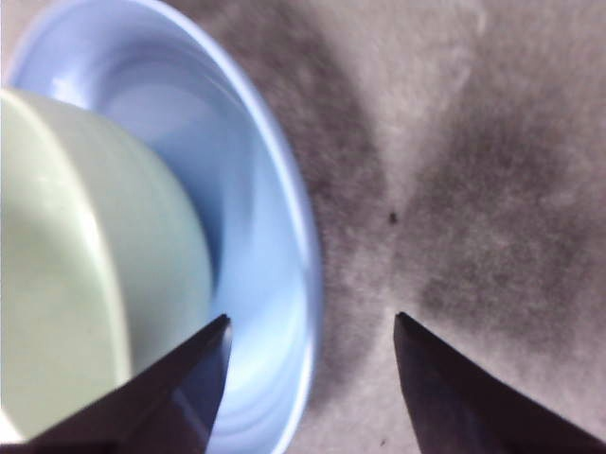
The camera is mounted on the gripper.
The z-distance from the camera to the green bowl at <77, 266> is 8 in.
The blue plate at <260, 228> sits 6 in from the camera.
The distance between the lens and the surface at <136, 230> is 5 in.
